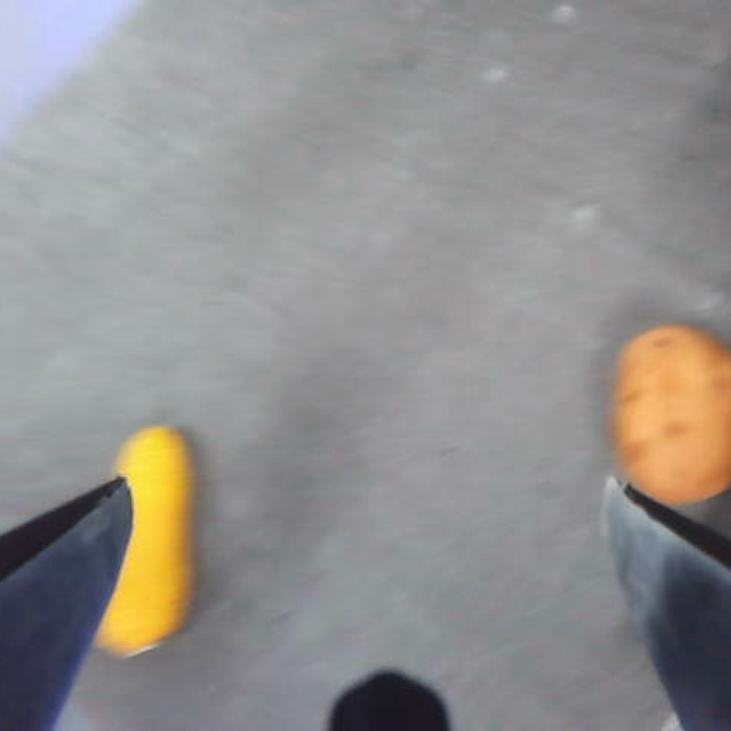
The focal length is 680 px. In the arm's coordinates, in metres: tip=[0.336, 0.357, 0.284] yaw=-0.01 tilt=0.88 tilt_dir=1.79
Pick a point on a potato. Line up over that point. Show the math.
Potato: at (681, 413)
Spot straight below the gripper: (506, 639)
Offset right in the image ≈ 0.096 m
Offset up in the image ≈ 0.095 m
Image right, in the arm's axes = (cos(yaw), sin(yaw)) = (cos(-0.01), sin(-0.01)) = (1.000, -0.010)
Image up, in the arm's axes = (-sin(yaw), cos(yaw)) = (0.010, 1.000)
Move = offset right × image right + offset up × image up = 0.096 × (1.000, -0.010) + 0.095 × (0.010, 1.000) = (0.097, 0.094) m
New position = tip + move = (0.336, 0.357) + (0.097, 0.094) = (0.433, 0.451) m
Length of the move = √(0.097² + 0.094²) = 0.135 m
Already lined up (within 0.02 m)? 0.135 ≥ 0.02, so no
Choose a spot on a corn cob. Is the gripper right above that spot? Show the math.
Corn cob: at (153, 536)
Spot straight below the gripper: (506, 639)
Offset right in the image ≈ -0.202 m
Offset up in the image ≈ 0.057 m
Image right, in the arm's axes = (cos(yaw), sin(yaw)) = (cos(-0.01), sin(-0.01)) = (1.000, -0.010)
Image up, in the arm's axes = (-sin(yaw), cos(yaw)) = (0.010, 1.000)
Move = offset right × image right + offset up × image up = -0.202 × (1.000, -0.010) + 0.057 × (0.010, 1.000) = (-0.201, 0.059) m
New position = tip + move = (0.336, 0.357) + (-0.201, 0.059) = (0.135, 0.416) m
Length of the move = √((-0.201)² + 0.059²) = 0.209 m
Lined up (within 0.02 m)? 0.209 ≥ 0.02, so no
